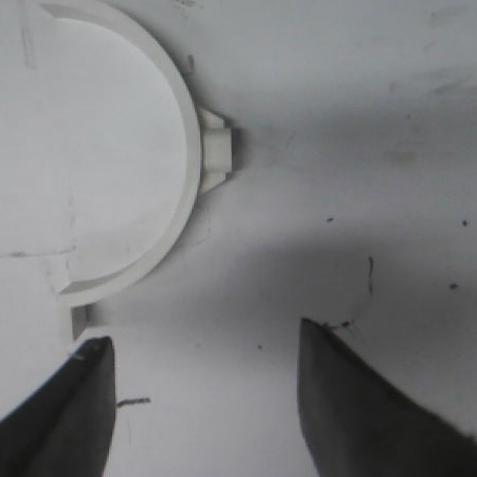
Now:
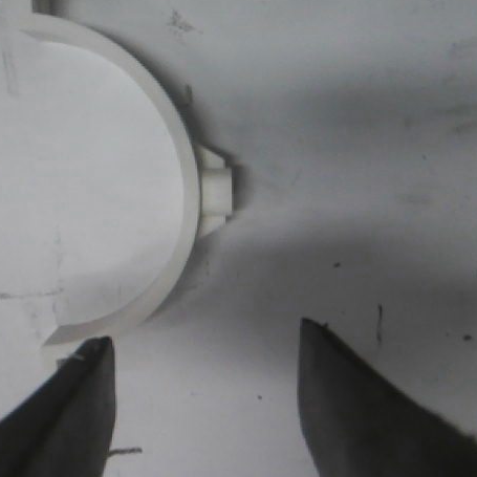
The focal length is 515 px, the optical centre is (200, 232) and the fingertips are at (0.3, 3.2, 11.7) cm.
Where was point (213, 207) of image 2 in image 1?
[213, 165]
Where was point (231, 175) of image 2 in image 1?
[230, 137]
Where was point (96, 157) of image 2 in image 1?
[106, 124]
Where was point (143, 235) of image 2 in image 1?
[148, 195]
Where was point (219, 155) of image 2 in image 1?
[219, 117]
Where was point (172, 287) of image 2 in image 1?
[172, 245]
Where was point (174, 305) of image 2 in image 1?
[179, 261]
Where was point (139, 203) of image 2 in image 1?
[146, 166]
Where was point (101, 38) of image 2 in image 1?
[116, 12]
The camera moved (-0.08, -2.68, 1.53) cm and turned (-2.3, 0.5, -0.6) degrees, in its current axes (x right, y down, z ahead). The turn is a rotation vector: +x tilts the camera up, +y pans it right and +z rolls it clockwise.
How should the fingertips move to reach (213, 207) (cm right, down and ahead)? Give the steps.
In image 1: (213, 165)
Lens distortion: small
Corrected for the turn = (213, 165) rotated by (2.3, -0.5, 0.6) degrees = (209, 144)
Shift in y = 144 − 207 = -63 px
Pixels from centre = 144 − 232 = -88 px
Depth = (focal length × move down − pixels from centre × move ahead) ÷ shift = (515 × (-2.68) − (-88) × 1.53) ÷ (-63) = (-1380.2 − (-134.64)) ÷ (-63) = -1245.56 ÷ (-63) = 19.8 cm
Right of the camera = (x − centre x) × depth ÷ focal length = (213 − 200) × 19.8 ÷ 515 = 0.5 cm
Down from the camera = (y − centre y) × depth ÷ focal length = (207 − 232) × 19.8 ÷ 515 = -1.0 cm
From the fingertips = (right, down, depth) − fingertips = (0.5, -1.0, 19.8) − (0.3, 3.2, 11.7) = (0.2, -4.2, 8.1) cm
Between the fingers? no
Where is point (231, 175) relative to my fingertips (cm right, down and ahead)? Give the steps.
In image 1: (230, 137)
Lens distortion: small
Corrected for the turn = (230, 137) rotated by (2.3, -0.5, 0.6) degrees = (227, 116)
Shift in y = 116 − 175 = -59 px
Pixels from centre = 116 − 232 = -116 px
Depth = (focal length × move down − pixels from centre × move ahead) ÷ shift = (515 × (-2.68) − (-116) × 1.53) ÷ (-59) = (-1380.2 − (-177.48)) ÷ (-59) = -1202.72 ÷ (-59) = 20.4 cm
Right of the camera = (x − centre x) × depth ÷ focal length = (231 − 200) × 20.4 ÷ 515 = 1.2 cm
Down from the camera = (y − centre y) × depth ÷ focal length = (175 − 232) × 20.4 ÷ 515 = -2.3 cm
From the fingertips = (right, down, depth) − fingertips = (1.2, -2.3, 20.4) − (0.3, 3.2, 11.7) = (0.9, -5.5, 8.7) cm
Between the fingers? no
